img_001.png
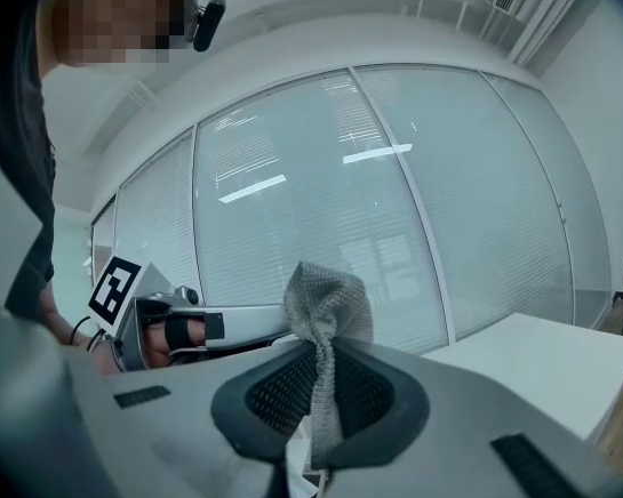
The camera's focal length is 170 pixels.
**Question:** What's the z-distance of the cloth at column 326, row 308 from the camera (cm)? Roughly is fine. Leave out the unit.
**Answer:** 10

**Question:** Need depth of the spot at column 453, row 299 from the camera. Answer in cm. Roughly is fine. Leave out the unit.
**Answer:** 56

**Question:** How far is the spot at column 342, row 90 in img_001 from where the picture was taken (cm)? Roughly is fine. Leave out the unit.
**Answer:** 76

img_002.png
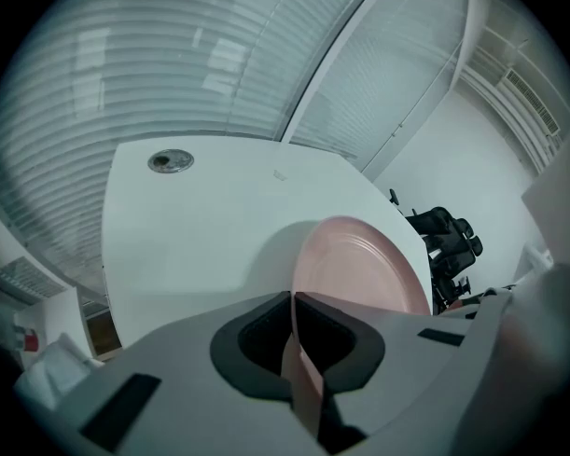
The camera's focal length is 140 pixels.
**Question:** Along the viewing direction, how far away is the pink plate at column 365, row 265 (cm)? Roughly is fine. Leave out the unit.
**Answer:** 18

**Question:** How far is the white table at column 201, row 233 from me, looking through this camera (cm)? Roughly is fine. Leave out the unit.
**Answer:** 13

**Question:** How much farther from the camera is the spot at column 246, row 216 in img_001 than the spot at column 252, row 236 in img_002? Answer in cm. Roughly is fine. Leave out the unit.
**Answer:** 62

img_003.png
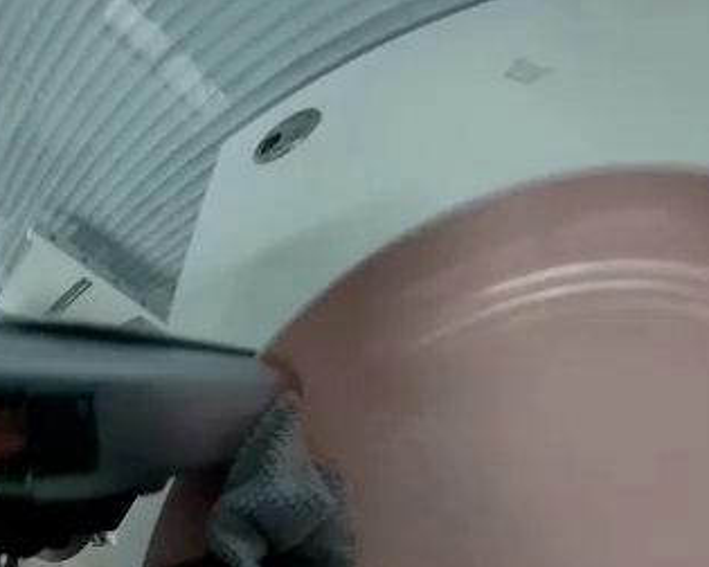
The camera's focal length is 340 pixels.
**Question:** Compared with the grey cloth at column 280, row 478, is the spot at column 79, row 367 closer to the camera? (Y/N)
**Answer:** Y

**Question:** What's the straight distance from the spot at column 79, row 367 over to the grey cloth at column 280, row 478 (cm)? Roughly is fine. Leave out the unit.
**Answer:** 7

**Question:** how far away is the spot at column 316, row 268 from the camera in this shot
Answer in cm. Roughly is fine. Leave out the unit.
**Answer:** 17

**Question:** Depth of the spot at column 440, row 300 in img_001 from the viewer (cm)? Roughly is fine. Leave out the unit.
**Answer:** 58

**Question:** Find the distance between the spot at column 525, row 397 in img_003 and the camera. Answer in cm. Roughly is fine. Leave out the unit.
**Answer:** 9

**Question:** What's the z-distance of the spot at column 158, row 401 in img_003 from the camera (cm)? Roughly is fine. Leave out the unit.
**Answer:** 6

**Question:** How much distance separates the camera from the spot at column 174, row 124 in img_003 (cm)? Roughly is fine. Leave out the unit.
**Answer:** 37

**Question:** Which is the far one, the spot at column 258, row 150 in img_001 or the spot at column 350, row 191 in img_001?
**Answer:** spot at column 258, row 150 in img_001

